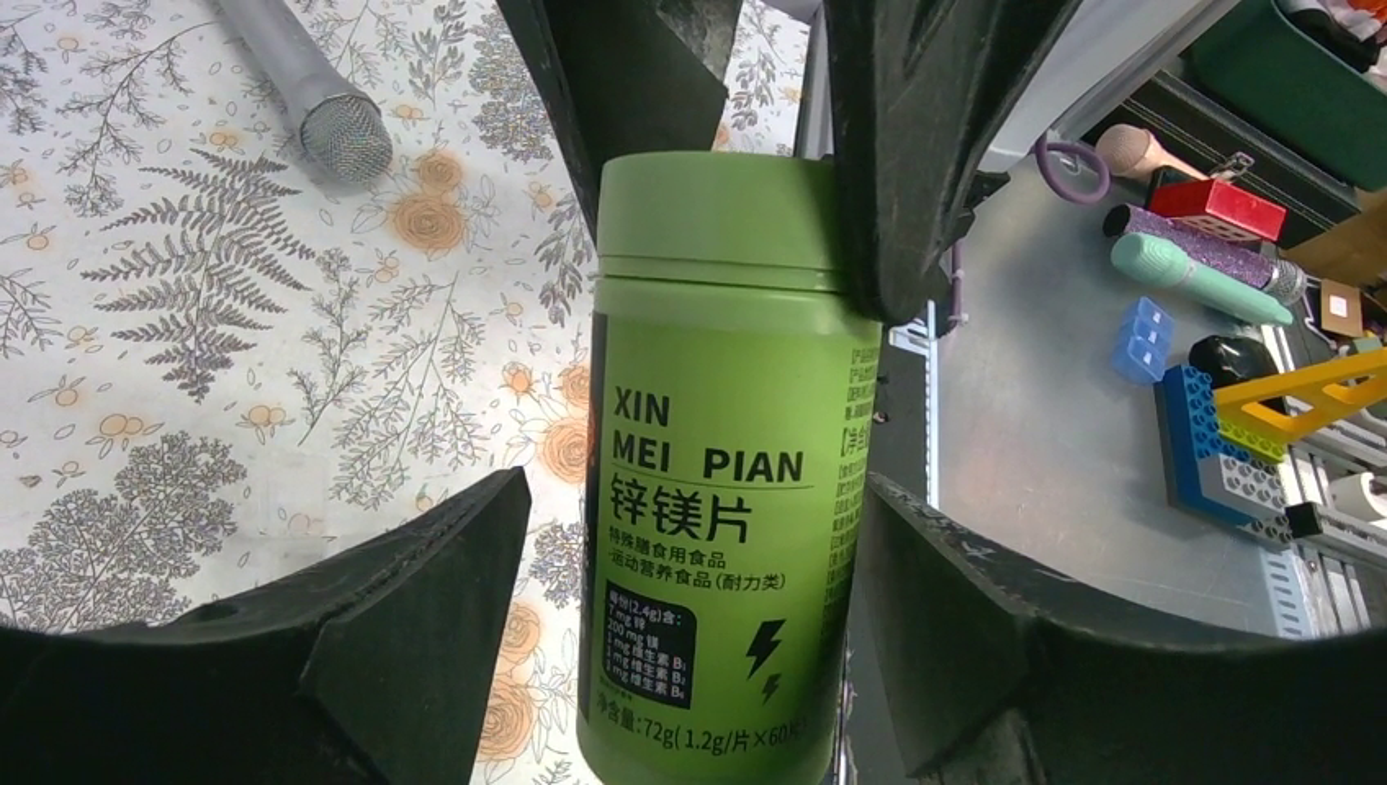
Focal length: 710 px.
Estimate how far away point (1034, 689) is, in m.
0.068
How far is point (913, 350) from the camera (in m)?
0.540
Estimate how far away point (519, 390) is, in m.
0.415
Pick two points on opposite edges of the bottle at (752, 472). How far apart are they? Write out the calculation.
Real span ≈ 4.5 cm
Edges: (589, 465), (862, 477)
Span in pixels = √((862 − 589)² + (477 − 465)²) = 273 px
